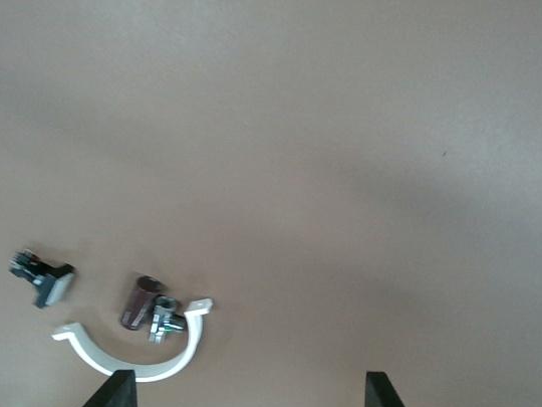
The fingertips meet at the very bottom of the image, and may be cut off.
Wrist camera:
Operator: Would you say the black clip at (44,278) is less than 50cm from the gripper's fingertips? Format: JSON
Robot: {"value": true}
